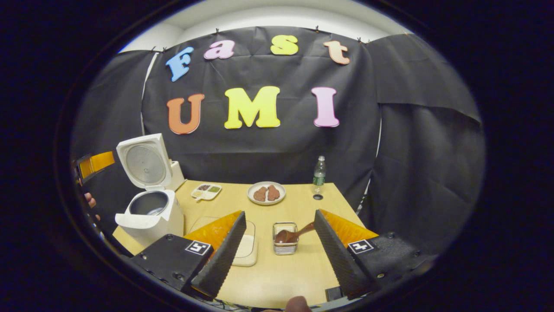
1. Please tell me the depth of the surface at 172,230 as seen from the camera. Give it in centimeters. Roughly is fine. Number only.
28
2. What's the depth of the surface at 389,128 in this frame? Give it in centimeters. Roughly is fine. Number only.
73
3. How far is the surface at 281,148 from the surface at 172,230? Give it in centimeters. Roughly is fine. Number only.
77
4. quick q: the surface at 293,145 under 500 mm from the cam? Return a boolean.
false
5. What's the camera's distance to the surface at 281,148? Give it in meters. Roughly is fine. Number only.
0.88
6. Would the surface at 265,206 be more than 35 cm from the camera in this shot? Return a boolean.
true
